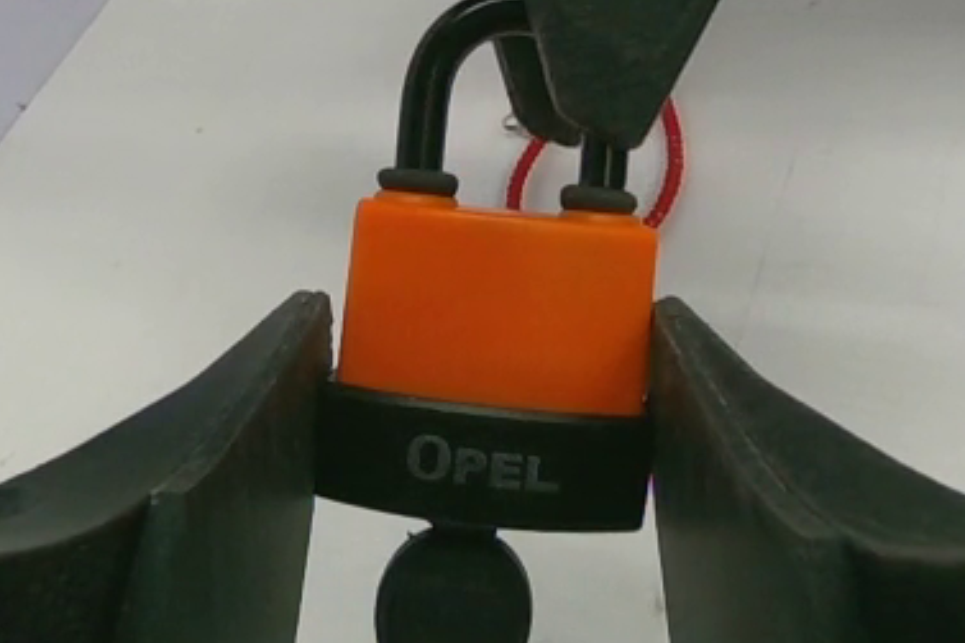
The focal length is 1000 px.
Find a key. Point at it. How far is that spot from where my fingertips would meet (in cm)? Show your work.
Where the fingertips would meet: pixel (487, 316), depth ≈ 14.9 cm
Key: pixel (451, 598), depth ≈ 13.2 cm
Ahead = object depth - fingertip depth = 13.2 - 14.9 = -1.7 cm
Right of the fingertips ≈ -0.4 cm
Down from the fingertips ≈ 3.6 cm
Distance = sqrt(ahead^2 + right^2 + down^2) = sqrt((-1.7)^2 + (-0.4)^2 + 3.6^2) = 4.0 cm
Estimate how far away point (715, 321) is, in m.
0.299
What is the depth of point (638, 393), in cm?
13.0
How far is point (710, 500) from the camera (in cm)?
9.5
